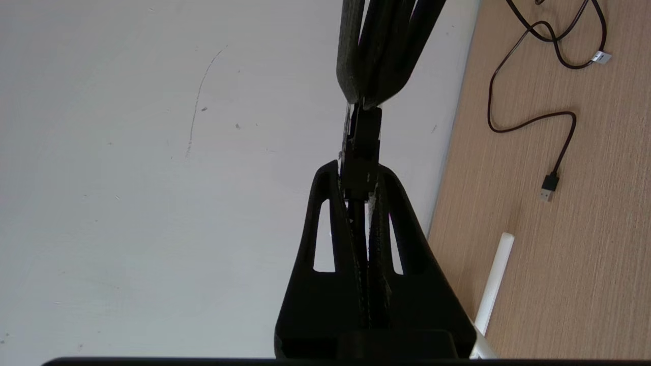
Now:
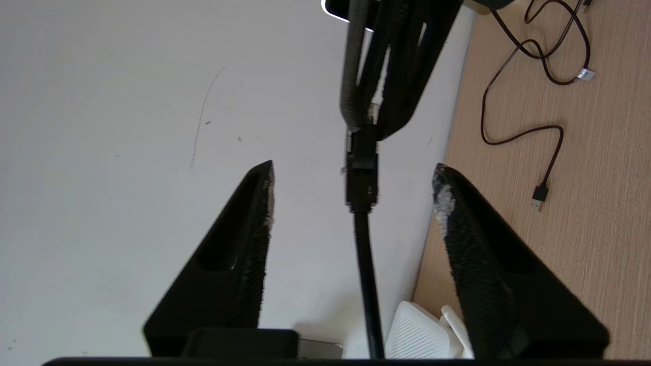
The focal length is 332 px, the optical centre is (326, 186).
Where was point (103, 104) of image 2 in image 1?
[94, 90]
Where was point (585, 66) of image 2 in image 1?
[600, 48]
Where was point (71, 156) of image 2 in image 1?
[62, 144]
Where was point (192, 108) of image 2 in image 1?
[187, 93]
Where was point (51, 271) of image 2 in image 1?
[44, 263]
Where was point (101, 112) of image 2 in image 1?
[93, 97]
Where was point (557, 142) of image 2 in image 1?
[569, 129]
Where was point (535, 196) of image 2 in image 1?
[544, 186]
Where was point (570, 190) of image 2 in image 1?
[582, 179]
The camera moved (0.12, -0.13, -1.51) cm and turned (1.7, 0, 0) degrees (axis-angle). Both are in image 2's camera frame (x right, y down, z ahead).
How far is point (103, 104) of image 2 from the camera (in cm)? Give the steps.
Match in image 1: (94, 90)
Lens distortion: small
Without the rotation = (94, 90) rotated by (-1.7, 0, 0) degrees = (96, 101)
Shift in x = 96 - 103 = -7 px, too small to triangulate
Depth ~ 42.2 cm
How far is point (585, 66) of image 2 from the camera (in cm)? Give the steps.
Match in image 1: (600, 48)
Lens distortion: small
Without the rotation = (600, 48) rotated by (-1.7, 0, 0) degrees = (597, 59)
Shift in x = 597 - 585 = 12 px
Pixels from centre = 597 - 326 = 271 px
Depth = (focal length * move right - pixels from centre * move ahead) / shift = (332 * 0.12 - 271 * (-1.51)) / 12 = (39.84 - (-409.21)) / 12 = 449.05 / 12 = 37.4 cm
